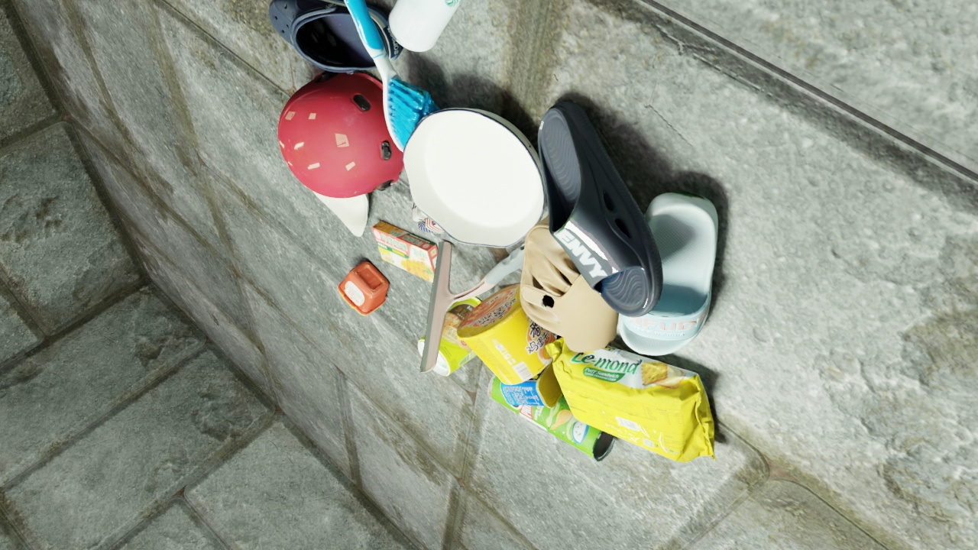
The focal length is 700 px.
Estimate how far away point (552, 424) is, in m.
1.18
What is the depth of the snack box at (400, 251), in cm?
129.1
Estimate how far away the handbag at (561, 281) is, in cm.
93.3
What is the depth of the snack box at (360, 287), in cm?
147.0
